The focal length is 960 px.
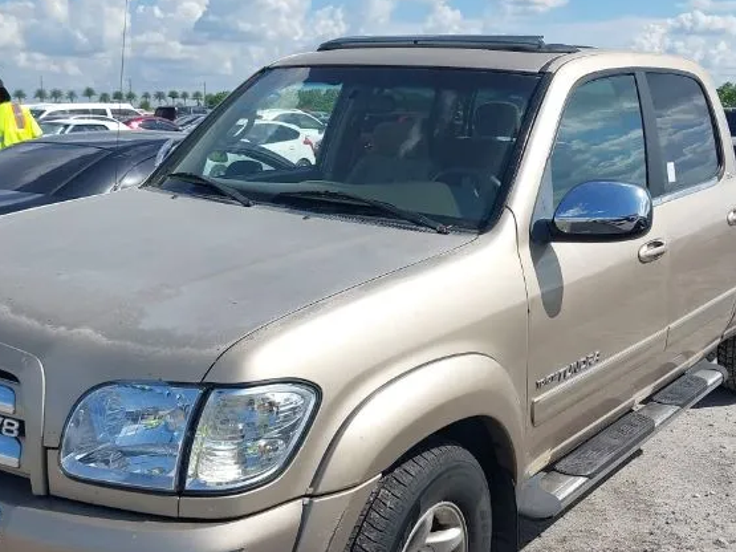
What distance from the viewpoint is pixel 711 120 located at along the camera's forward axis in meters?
4.95

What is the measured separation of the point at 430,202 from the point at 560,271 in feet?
1.65

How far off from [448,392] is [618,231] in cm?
90

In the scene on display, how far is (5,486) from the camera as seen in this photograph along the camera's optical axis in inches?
92.9

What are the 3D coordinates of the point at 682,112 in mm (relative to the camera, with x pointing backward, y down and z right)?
(-4648, -790, 1518)

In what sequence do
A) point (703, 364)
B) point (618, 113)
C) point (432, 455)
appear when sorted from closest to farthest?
1. point (432, 455)
2. point (618, 113)
3. point (703, 364)

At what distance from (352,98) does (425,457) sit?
5.78 feet

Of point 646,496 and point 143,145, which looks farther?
point 143,145

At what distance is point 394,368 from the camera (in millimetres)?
2531

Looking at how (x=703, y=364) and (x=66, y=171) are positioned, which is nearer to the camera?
(x=703, y=364)

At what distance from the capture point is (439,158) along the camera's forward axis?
3466mm

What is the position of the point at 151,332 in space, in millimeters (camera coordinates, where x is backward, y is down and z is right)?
(-2349, 138, -529)

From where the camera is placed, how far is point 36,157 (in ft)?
21.9

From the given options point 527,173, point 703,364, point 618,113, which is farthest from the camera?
point 703,364

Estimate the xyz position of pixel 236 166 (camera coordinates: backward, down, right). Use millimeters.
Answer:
(-3928, -443, -533)

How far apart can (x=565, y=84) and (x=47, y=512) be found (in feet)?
7.86

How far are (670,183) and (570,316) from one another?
4.19 feet

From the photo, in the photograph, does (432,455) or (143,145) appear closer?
(432,455)

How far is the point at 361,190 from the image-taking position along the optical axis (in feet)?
11.3

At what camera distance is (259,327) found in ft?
7.73

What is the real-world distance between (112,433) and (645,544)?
2631 millimetres

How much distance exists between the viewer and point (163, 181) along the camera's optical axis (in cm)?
397

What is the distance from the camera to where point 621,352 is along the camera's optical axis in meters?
3.76
